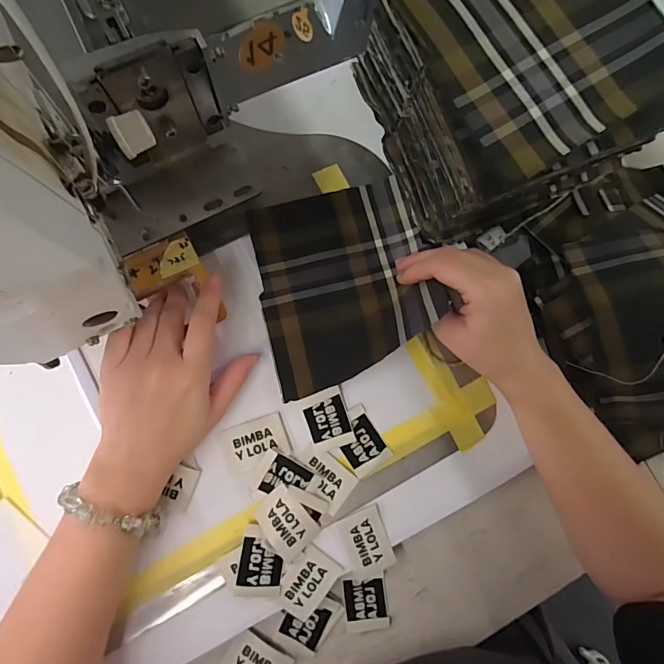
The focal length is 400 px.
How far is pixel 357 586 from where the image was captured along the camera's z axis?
0.327 metres

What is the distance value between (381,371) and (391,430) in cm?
4.8

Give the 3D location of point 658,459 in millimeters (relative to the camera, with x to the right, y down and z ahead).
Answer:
(287, 112, 354)

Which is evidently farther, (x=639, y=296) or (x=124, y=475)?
(x=639, y=296)

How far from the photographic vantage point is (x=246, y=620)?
0.309 meters

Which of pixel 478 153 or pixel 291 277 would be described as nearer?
pixel 478 153

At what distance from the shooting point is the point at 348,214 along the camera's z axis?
348mm

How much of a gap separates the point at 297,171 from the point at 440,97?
146mm

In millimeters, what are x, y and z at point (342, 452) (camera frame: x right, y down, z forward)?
(8, 95, 320)

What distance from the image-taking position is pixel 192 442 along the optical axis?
29.1 cm

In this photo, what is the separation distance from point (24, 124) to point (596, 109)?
29.4 cm

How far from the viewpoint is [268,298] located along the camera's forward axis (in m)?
0.334

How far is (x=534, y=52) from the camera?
9.71 inches

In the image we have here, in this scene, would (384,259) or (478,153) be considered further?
(384,259)

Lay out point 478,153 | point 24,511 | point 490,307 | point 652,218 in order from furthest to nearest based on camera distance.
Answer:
point 652,218
point 24,511
point 490,307
point 478,153

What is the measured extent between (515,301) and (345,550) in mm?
225

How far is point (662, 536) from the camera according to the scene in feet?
0.924

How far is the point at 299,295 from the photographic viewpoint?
33.8cm

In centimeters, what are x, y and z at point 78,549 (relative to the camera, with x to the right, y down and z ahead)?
(-16.1, 13.8, 25.5)

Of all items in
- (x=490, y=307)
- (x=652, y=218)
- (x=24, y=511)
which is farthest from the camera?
(x=652, y=218)

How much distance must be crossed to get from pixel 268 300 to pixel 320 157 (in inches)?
5.34

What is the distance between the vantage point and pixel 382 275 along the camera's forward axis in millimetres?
340

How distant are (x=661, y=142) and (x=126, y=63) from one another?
461 mm
